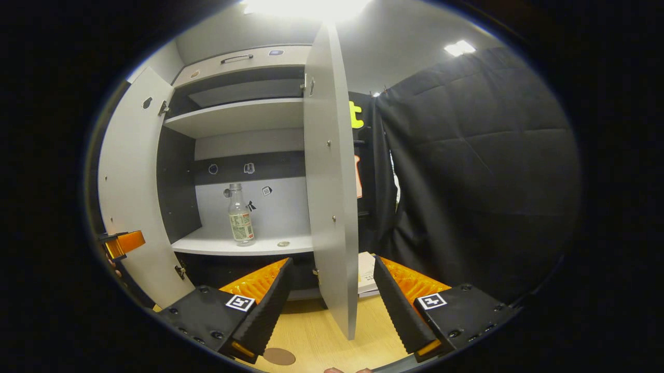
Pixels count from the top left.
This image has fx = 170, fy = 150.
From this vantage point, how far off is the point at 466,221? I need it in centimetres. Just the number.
56.7
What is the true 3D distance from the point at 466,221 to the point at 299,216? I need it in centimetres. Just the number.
77.0
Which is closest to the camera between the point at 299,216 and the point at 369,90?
point at 299,216
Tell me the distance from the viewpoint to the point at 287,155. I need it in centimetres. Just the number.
67.6
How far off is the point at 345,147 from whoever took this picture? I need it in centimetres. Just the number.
14.9
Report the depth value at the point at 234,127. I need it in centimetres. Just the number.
50.0
